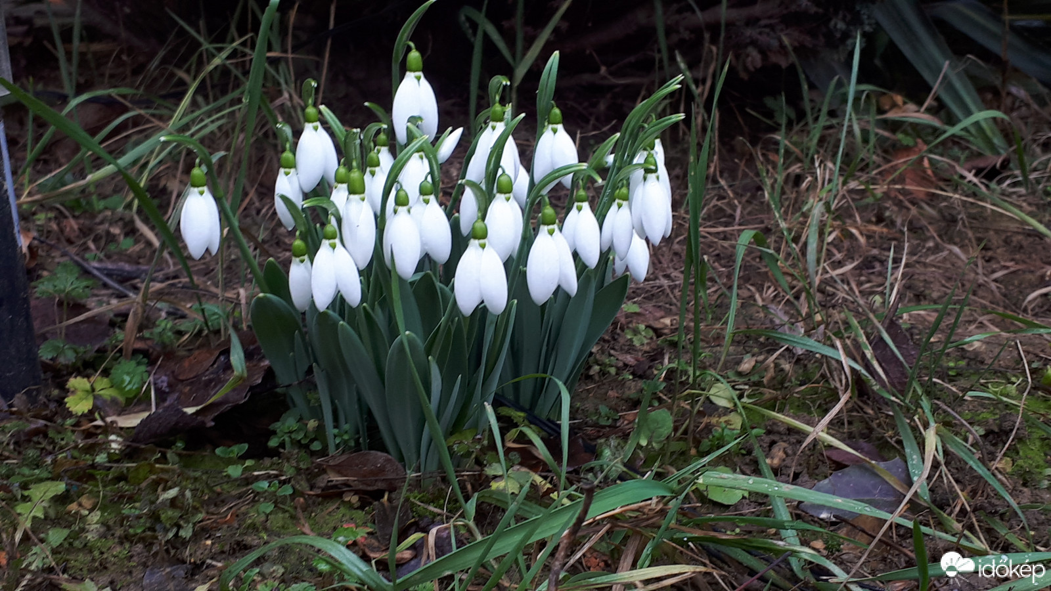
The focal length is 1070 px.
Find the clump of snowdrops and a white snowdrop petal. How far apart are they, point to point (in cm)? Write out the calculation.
Clump of snowdrops: at (446, 262), depth ≈ 42.9 cm
White snowdrop petal: at (469, 279), depth ≈ 36.1 cm
Offset across the image ≈ 1.5 cm
Depth offset = 42.9 - 36.1 = 6.8 cm
Total distance = sqrt(offset across the image^2 + depth offset^2) = sqrt(1.5^2 + 6.8^2) = 7.0 cm
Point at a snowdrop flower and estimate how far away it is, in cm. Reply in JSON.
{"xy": [358, 221], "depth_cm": 36.7}
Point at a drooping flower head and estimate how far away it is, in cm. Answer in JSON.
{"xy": [550, 261], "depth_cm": 37.0}
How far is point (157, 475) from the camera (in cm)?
41.4
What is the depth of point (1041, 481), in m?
0.438
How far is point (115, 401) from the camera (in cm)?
46.8
